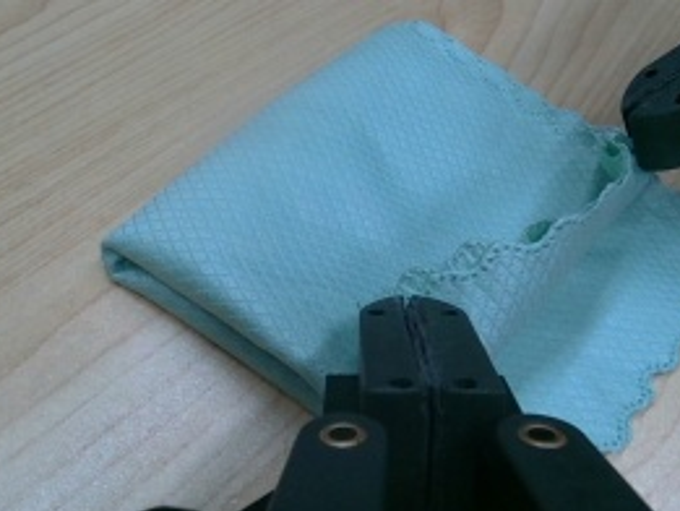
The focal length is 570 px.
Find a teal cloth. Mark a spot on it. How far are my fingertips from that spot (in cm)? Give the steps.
Where the fingertips would meet: pixel (400, 350), depth ≈ 11.4 cm
Teal cloth: pixel (410, 181), depth ≈ 14.9 cm
Ahead = object depth − fingertip depth = 14.9 − 11.4 = 3.5 cm
Right of the fingertips ≈ 0.6 cm
Down from the fingertips ≈ -4.2 cm
Straight-line distance = √(ahead² + right² + down²) = √(3.5² + 0.6² + (-4.2)²) = 5.5 cm
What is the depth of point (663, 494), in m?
0.13
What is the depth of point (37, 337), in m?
0.13
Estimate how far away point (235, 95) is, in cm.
17.8
